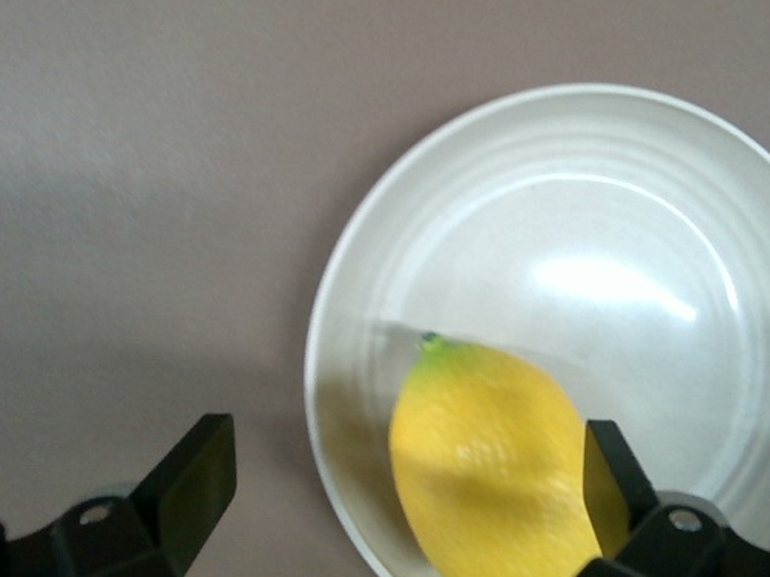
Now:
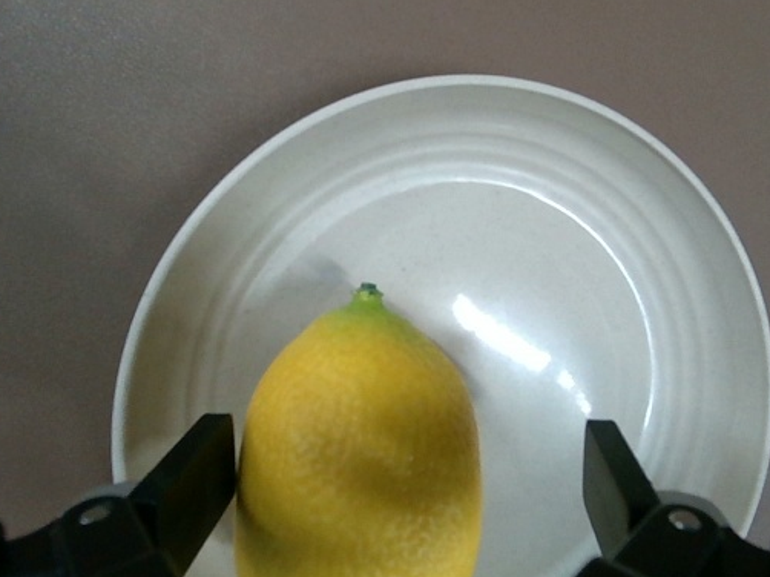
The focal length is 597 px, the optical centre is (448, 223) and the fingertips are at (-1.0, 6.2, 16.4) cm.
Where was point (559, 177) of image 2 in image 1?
[576, 152]
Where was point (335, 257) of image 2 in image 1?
[429, 297]
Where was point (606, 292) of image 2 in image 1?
[657, 226]
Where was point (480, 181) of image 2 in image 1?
[516, 186]
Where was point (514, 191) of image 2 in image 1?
[546, 181]
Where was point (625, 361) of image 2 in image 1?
[699, 275]
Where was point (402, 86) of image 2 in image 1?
[422, 147]
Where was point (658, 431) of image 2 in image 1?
[753, 321]
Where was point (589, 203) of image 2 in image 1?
[611, 160]
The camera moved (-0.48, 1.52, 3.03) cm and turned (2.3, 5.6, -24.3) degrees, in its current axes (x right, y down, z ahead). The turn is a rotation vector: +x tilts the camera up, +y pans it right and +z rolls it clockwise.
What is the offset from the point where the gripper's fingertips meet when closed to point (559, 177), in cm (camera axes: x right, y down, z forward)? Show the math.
Same point in image 1: (576, 152)
Lens distortion: small
Corrected for the turn = (576, 152) rotated by (-2.3, -5.6, 24.3) degrees = (530, 222)
Disparity in y = 222 - 177 = 45 px
Pixels from centre = 222 - 223 = -1 px
Depth = (focal length * move down - pixels from centre * move ahead) / disparity = (597 * 1.52 - (-1) * 3.03) / 45 = (907.44 - (-3.03)) / 45 = 910.47 / 45 = 20.2 cm
Right of the camera = (x - centre x) * depth / focal length = (559 - 448) * 20.2 / 597 = 3.8 cm
Down from the camera = (y - centre y) * depth / focal length = (177 - 223) * 20.2 / 597 = -1.6 cm
From the fingertips = (right, down, depth) - fingertips = (3.8, -1.6, 20.2) - (-1.0, 6.2, 16.4) = (4.8, -7.8, 3.8) cm
Would the fingertips close on that exact spot? no
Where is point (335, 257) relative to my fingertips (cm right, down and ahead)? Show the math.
Same point in image 1: (429, 297)
Lens distortion: small
Corrected for the turn = (429, 297) rotated by (-2.3, -5.6, 24.3) degrees = (337, 295)
Disparity in y = 295 - 257 = 38 px
Pixels from centre = 295 - 223 = 72 px
Depth = (focal length * move down - pixels from centre * move ahead) / disparity = (597 * 1.52 - 72 * 3.03) / 38 = (907.44 - 218.16) / 38 = 689.28 / 38 = 18.1 cm
Right of the camera = (x - centre x) * depth / focal length = (335 - 448) * 18.1 / 597 = -3.4 cm
Down from the camera = (y - centre y) * depth / focal length = (257 - 223) * 18.1 / 597 = 1.0 cm
From the fingertips = (right, down, depth) - fingertips = (-3.4, 1.0, 18.1) - (-1.0, 6.2, 16.4) = (-2.4, -5.2, 1.7) cm
Would the fingertips close on that exact spot? no
